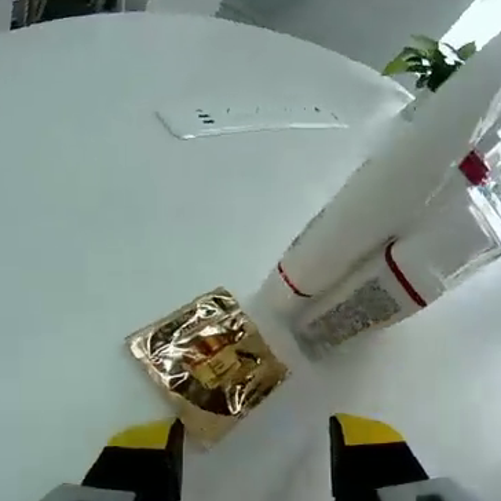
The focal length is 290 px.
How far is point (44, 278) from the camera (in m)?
0.128
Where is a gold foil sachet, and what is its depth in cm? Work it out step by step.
Position in the image: (204, 353)
Edges: (174, 311), (245, 412)
Apparent span = √((245 − 174)² + (412 − 311)²) = 123 px
Physical span ≈ 6.1 cm
Distance = focal length × physical span / apparent span = 290 × 6.1 / 123 = 14.4 cm
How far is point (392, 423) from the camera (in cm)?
16.6
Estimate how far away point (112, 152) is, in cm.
18.5
